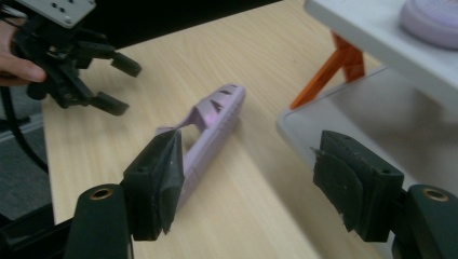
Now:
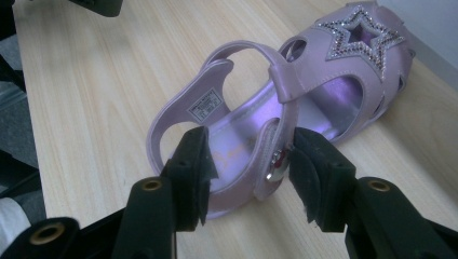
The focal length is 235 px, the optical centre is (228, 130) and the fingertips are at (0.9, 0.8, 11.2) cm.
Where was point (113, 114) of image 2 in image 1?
[112, 178]
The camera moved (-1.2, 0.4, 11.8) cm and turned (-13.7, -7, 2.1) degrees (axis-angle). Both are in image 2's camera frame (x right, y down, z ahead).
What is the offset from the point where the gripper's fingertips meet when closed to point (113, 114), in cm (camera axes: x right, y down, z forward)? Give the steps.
Match in image 1: (112, 178)
Lens distortion: small
Without the rotation = (112, 178) rotated by (13.7, 7, -2.1) degrees = (149, 124)
Parallax in x = 149 - 113 = 36 px
Pixels from centre = 149 - 228 = -79 px
Depth = (focal length * move right - pixels from centre * move ahead) / parallax = (235 * (-1.2) - (-79) * 11.8) / 36 = (-282 - (-932.2)) / 36 = 650.2 / 36 = 18.1 cm
Right of the camera = (x - centre x) * depth / focal length = (113 - 228) * 18.1 / 235 = -8.9 cm
Down from the camera = (y - centre y) * depth / focal length = (114 - 130) * 18.1 / 235 = -1.2 cm
From the fingertips = (right, down, depth) - fingertips = (-8.9, -1.2, 18.1) - (0.9, 0.8, 11.2) = (-9.8, -2.0, 6.9) cm
Between the fingers? no
